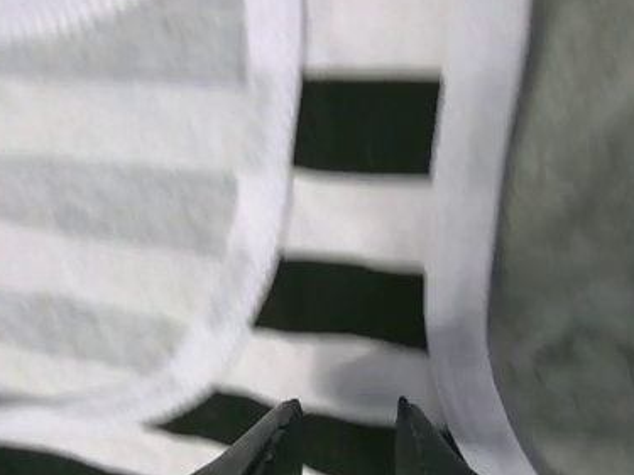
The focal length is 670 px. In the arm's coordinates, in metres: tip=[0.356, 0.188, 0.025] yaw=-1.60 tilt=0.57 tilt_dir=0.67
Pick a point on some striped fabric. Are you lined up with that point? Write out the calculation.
Striped fabric: pixel (335, 342)
Going straight down, the gripper lands at: (367, 395)
Gap right in the image ≈ -0.008 m
Gap up in the image ≈ 0.013 m
Image right, in the arm's axes = (cos(yaw), sin(yaw)) = (cos(-1.60), sin(-1.60)) = (-0.029, -1.000)
Image up, in the arm's axes = (-sin(yaw), cos(yaw)) = (1.000, -0.029)
Move = gap right * image right + gap up * image up = -0.008 * (-0.029, -1.000) + 0.013 * (1.000, -0.029) = (0.013, 0.008) m
Goal = tip + move = (0.356, 0.188) + (0.013, 0.008) = (0.369, 0.196) m
Length of the move = sqrt(0.013^2 + 0.008^2) = 0.015 m
Lined up (within 0.02 m)? 0.015 < 0.02, so yes
